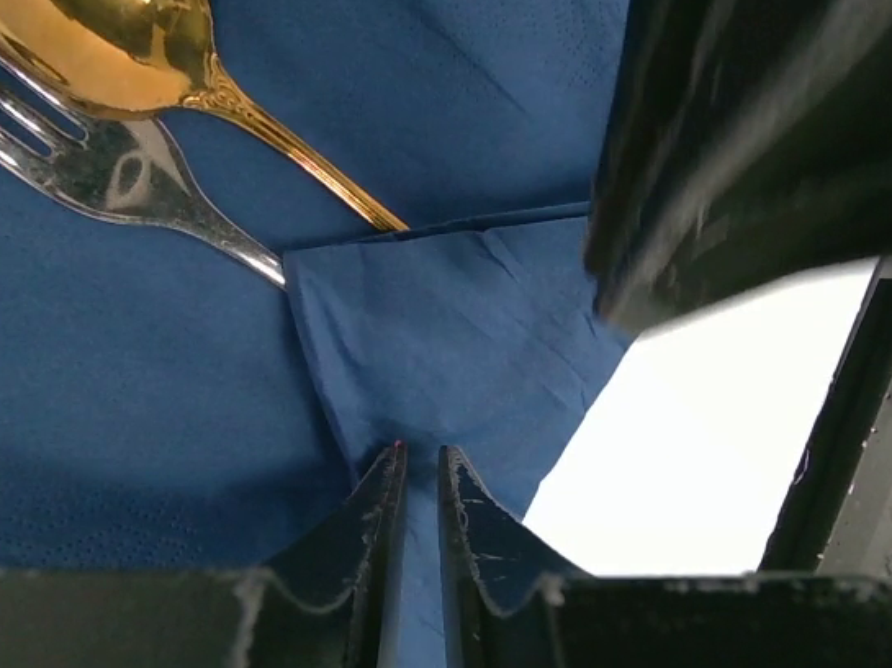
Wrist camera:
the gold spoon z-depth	10.9 cm
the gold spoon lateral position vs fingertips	4.9 cm left
